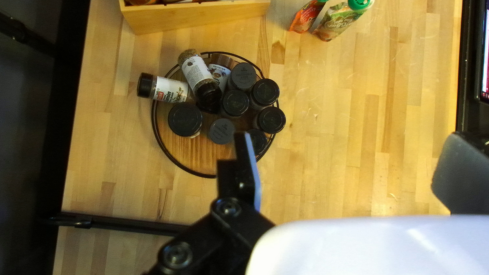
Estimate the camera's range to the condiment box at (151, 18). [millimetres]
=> 623
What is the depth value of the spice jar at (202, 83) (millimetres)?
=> 571
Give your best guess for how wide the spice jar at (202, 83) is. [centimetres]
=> 4
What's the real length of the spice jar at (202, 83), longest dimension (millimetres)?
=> 131
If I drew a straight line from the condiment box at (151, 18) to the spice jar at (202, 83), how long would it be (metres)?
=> 0.17
